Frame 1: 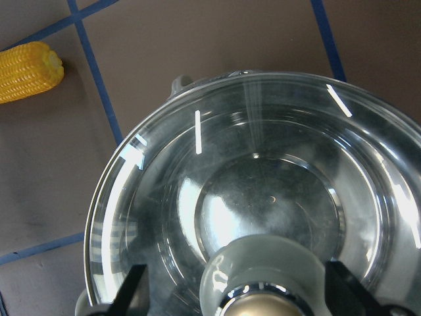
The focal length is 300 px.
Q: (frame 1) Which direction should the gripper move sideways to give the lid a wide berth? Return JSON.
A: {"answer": "left"}
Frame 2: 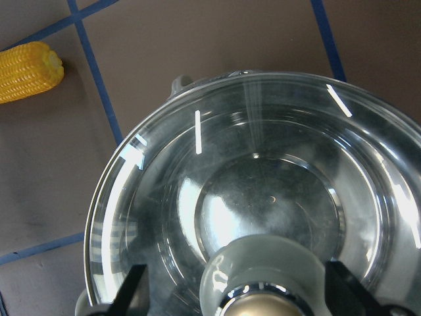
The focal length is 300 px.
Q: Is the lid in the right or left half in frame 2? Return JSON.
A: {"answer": "right"}
